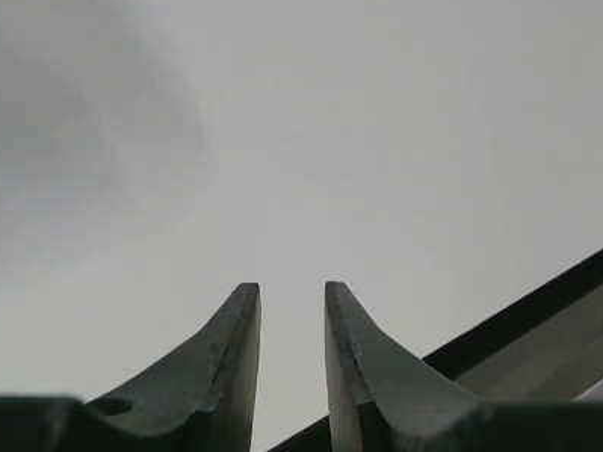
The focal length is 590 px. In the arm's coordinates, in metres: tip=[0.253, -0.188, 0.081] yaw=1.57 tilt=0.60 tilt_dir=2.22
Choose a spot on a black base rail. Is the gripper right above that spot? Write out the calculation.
Black base rail: at (564, 298)
Going straight down, the gripper lands at: (187, 181)
Offset right in the image ≈ 0.247 m
Offset up in the image ≈ -0.150 m
Image right, in the arm's axes = (cos(yaw), sin(yaw)) = (cos(1.57), sin(1.57)) = (0.001, 1.000)
Image up, in the arm's axes = (-sin(yaw), cos(yaw)) = (-1.000, 0.001)
Move = offset right × image right + offset up × image up = 0.247 × (0.001, 1.000) + (-0.150) × (-1.000, 0.001) = (0.150, 0.247) m
Goal = tip + move = (0.253, -0.188) + (0.150, 0.247) = (0.403, 0.059) m
Distance to move = √(0.150² + 0.247²) = 0.289 m
Lined up (within 0.02 m)? 0.289 ≥ 0.02, so no
